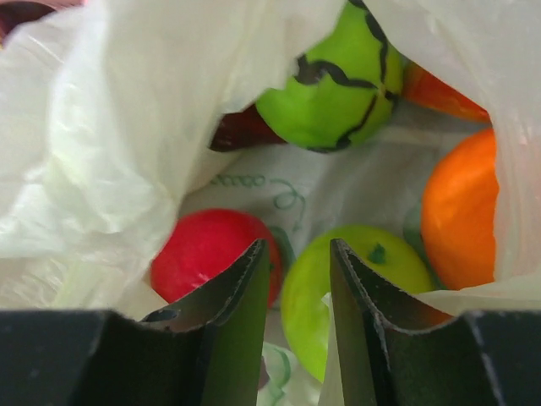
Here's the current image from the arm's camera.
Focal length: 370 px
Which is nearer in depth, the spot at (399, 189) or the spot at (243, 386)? the spot at (243, 386)
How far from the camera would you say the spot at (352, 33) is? about 6.5 inches
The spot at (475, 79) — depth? about 6.4 inches
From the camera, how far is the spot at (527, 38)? about 6.3 inches
